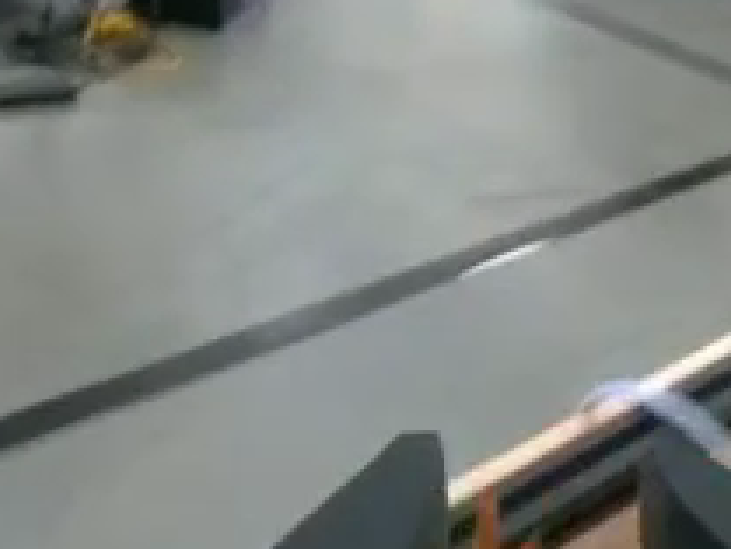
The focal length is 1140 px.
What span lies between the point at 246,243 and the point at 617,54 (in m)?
1.537

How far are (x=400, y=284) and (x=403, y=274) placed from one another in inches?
1.68

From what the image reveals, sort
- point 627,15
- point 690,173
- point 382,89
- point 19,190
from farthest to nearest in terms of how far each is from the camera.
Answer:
point 627,15
point 382,89
point 690,173
point 19,190

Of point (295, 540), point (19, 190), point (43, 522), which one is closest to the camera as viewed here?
point (295, 540)

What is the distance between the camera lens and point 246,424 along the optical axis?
1704 mm

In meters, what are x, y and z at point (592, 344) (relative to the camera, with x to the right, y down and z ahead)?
(0.395, 0.121, 1.941)

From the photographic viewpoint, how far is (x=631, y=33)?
3.378 m

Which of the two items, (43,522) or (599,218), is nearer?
(43,522)

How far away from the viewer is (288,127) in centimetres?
261.3

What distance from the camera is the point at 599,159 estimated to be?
8.541 ft

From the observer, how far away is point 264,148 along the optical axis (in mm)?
2513

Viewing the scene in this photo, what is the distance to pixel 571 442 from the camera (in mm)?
358

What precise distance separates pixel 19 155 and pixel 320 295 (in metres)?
0.790

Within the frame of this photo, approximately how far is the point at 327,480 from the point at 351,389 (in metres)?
0.214

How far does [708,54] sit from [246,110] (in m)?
1.451

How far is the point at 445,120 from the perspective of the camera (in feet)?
8.878

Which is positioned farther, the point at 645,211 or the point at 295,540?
the point at 645,211

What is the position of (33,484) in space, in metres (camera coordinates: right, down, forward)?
(-0.448, 0.285, 1.567)

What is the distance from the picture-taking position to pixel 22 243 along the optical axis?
82.45 inches

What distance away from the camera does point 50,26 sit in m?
3.004

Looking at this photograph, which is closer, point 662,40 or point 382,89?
point 382,89

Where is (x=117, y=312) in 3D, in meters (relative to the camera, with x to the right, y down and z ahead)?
(-0.412, 0.064, 1.928)

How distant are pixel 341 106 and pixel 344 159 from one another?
0.937 feet
